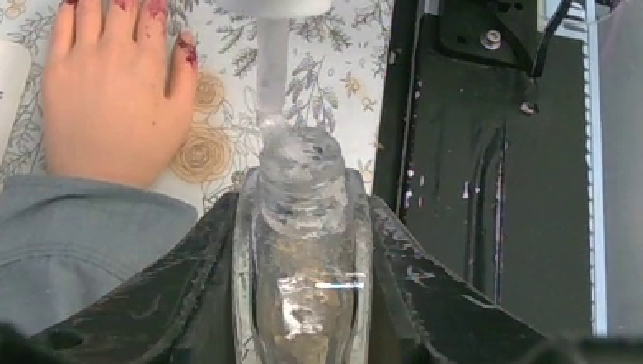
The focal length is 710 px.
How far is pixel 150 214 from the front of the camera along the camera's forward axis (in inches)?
14.00

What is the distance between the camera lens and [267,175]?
114mm

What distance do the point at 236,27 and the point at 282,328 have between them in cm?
38.0

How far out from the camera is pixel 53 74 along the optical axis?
1.291 ft

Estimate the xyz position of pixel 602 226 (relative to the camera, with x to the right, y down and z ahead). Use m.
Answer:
(0.177, 0.028, 0.453)

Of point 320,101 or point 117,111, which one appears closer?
point 117,111

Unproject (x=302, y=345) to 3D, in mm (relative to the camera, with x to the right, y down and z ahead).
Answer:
(-3, 25, 112)

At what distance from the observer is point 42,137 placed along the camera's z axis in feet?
1.362

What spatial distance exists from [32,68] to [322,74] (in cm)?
18.2

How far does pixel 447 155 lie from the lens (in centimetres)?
45.5

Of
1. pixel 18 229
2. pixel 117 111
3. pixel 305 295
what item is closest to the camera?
pixel 305 295

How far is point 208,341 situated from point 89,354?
0.018 m

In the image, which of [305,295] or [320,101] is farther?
[320,101]

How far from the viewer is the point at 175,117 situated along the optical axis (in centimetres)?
40.9

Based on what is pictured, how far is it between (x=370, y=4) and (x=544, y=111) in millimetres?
140

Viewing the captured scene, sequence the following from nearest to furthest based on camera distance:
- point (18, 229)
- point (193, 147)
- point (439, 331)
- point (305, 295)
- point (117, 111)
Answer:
point (439, 331) → point (305, 295) → point (18, 229) → point (117, 111) → point (193, 147)

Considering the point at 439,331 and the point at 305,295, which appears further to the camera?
the point at 305,295

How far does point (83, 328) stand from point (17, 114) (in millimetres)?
375

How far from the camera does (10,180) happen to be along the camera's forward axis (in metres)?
0.369

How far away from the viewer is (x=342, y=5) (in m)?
0.488

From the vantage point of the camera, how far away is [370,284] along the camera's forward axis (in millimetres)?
105

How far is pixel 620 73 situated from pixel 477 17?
11.3cm

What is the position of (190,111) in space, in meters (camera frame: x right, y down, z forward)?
(-0.078, -0.043, 0.421)
